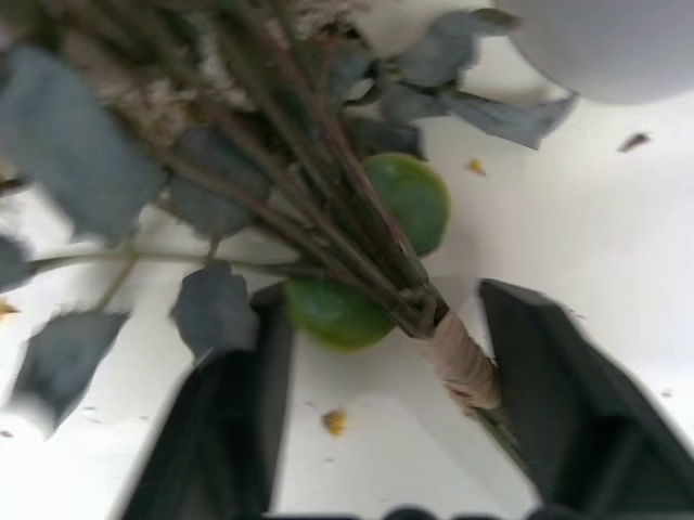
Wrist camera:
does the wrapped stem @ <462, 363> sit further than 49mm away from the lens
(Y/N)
Y

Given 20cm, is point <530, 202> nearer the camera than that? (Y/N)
Y

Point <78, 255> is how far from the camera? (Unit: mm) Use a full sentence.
Looking through the camera, point <78, 255> is about 110mm away.

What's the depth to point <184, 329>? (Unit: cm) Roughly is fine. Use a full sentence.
Point <184, 329> has a depth from the camera of 8cm.

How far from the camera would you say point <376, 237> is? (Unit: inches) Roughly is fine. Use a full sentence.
Point <376, 237> sits 4in from the camera.

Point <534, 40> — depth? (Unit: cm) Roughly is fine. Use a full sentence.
Point <534, 40> is at a depth of 10cm.

